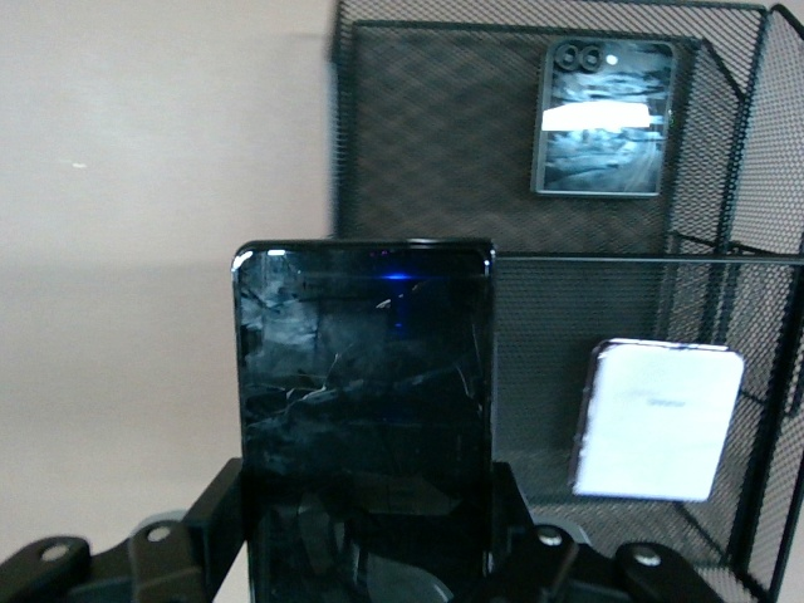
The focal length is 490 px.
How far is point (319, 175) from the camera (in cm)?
34.3
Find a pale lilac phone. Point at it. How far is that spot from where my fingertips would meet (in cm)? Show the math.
Where the fingertips would meet: pixel (373, 480), depth ~ 16.4 cm
Pale lilac phone: pixel (656, 420), depth ~ 24.5 cm
Ahead = object depth - fingertip depth = 24.5 - 16.4 = 8.1 cm
Right of the fingertips ~ 13.8 cm
Down from the fingertips ~ 0.0 cm
Straight-line distance = sqrt(ahead**2 + right**2 + down**2) = sqrt(8.1**2 + 13.8**2 + 0.0**2) = 16.0 cm
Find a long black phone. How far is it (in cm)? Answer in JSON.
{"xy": [364, 402], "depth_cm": 13.8}
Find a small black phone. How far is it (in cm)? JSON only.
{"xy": [603, 116], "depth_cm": 26.7}
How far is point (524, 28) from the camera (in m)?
0.327
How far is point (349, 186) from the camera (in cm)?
34.5
